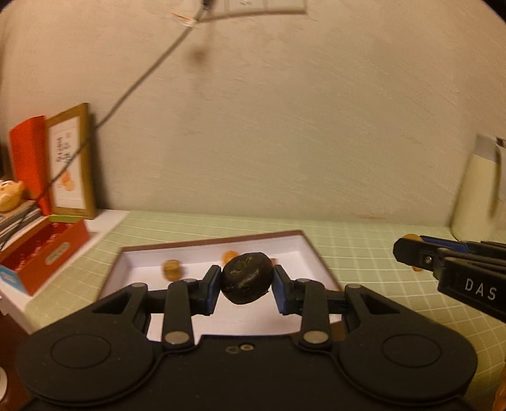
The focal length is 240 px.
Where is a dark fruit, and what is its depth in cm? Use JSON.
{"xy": [248, 274], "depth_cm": 13.4}
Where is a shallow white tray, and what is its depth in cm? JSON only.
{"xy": [138, 264], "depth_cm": 38.9}
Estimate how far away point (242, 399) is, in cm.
3.9
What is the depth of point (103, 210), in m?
0.65
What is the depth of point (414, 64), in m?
0.35
